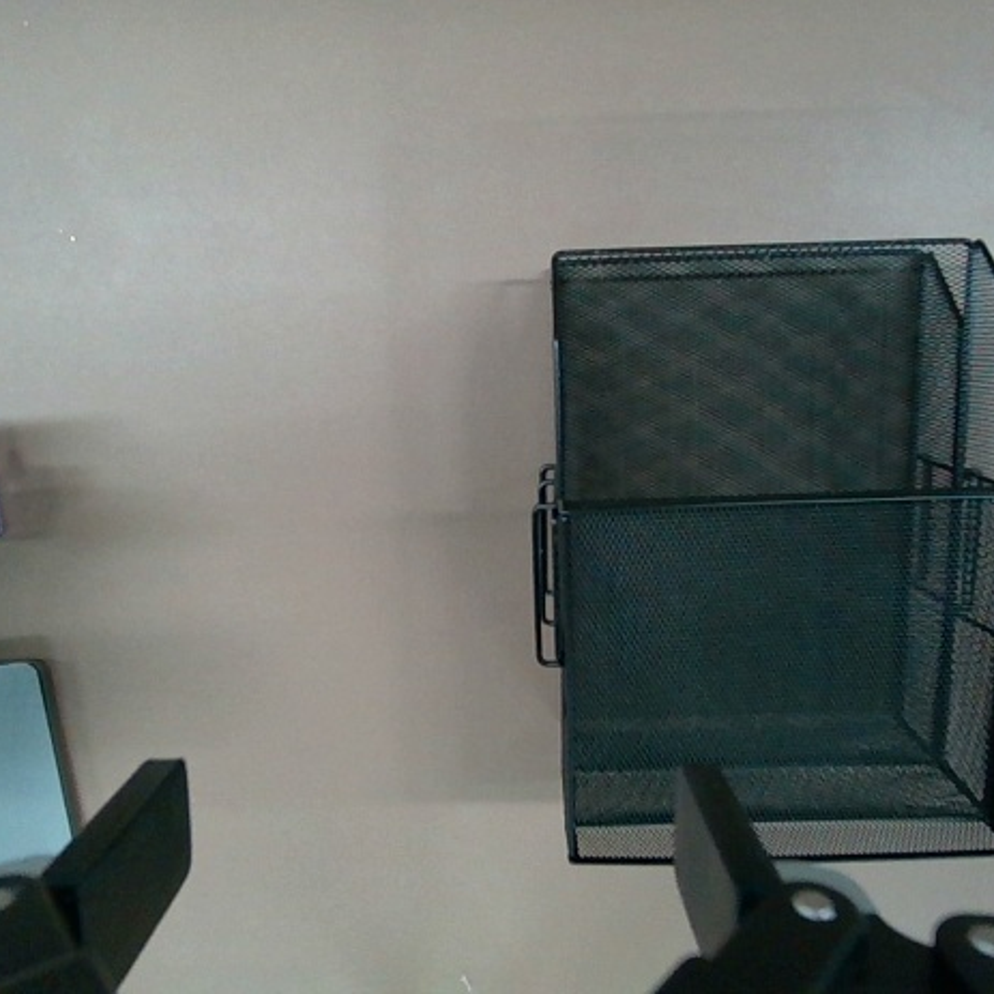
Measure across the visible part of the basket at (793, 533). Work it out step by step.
Physical span ≈ 36.6 cm
Edges: (789, 245), (797, 854)
Apparent span = √((797 − 789)² + (854 − 245)²) = 609 px
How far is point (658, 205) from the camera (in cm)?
53.9
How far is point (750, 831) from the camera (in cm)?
12.3
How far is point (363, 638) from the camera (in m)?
0.595
